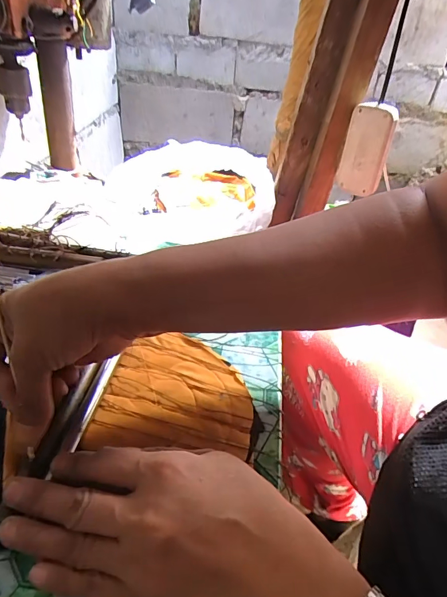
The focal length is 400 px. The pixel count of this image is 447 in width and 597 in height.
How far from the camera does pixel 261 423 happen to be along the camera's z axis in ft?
0.953

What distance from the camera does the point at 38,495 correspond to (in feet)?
0.725

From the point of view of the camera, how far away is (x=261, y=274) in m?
0.245

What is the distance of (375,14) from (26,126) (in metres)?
0.665

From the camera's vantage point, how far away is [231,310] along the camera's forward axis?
25.2cm

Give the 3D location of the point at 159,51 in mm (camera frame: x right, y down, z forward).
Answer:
(-197, -760, 1230)

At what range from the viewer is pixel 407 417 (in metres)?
0.407

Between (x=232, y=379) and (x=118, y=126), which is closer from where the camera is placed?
(x=232, y=379)

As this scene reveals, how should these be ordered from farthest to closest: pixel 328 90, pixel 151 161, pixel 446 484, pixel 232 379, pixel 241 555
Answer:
pixel 151 161 > pixel 328 90 > pixel 232 379 > pixel 446 484 > pixel 241 555

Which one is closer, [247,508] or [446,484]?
[247,508]

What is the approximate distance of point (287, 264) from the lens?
0.246 m

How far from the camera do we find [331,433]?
46.7 centimetres

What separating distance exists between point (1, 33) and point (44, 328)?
0.441 metres

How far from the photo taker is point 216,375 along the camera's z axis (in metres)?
0.324

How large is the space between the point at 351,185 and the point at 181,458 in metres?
0.495

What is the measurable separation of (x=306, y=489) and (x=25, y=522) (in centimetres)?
58.4

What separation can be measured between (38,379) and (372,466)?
0.343 meters

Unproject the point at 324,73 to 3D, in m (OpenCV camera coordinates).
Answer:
(0.145, -0.322, 0.574)

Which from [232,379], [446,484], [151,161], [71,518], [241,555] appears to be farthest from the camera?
[151,161]

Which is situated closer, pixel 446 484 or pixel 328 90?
pixel 446 484

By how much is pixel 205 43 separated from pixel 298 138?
84.1cm

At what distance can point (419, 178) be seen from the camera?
4.872 feet

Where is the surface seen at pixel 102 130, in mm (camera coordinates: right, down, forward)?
(-364, -505, 1199)
